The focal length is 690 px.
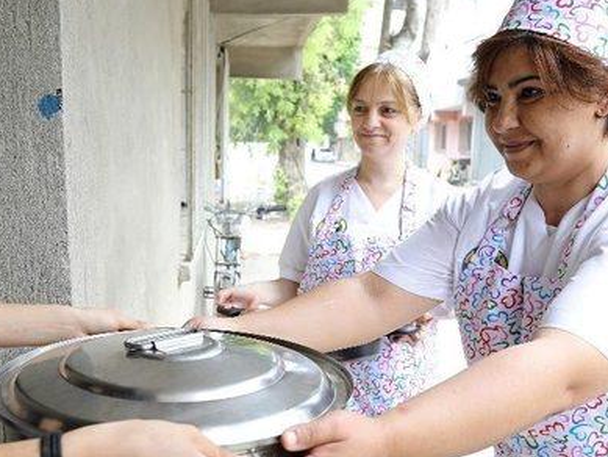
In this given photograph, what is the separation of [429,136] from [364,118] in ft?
105

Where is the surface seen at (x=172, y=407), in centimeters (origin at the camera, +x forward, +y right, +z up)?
(99, -19, -26)

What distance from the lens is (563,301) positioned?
1.31 metres

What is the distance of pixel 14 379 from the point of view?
1.14 meters

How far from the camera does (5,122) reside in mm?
1413

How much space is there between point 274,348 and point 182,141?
132 inches

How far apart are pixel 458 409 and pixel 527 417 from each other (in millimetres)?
133

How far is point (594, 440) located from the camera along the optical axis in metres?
1.58

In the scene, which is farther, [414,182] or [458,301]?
[414,182]

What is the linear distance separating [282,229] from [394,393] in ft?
53.0

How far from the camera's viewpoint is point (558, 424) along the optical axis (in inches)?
62.9

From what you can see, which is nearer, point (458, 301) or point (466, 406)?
point (466, 406)

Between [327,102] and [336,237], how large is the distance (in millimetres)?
17395

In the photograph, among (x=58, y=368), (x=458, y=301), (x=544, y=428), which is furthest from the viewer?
(x=458, y=301)

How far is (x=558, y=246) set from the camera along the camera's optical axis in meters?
1.65

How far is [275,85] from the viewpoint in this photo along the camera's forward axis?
2001 centimetres

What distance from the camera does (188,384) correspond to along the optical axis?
1031 millimetres

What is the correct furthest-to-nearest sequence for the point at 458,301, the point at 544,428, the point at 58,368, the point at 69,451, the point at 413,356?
1. the point at 413,356
2. the point at 458,301
3. the point at 544,428
4. the point at 58,368
5. the point at 69,451

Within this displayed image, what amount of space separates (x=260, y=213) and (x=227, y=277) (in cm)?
1091

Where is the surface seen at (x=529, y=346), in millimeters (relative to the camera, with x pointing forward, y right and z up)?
(1242, 404, -212)

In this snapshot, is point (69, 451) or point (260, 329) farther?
point (260, 329)

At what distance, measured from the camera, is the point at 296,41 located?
36.3ft

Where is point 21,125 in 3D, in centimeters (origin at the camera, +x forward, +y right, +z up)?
(141, -58, 21)
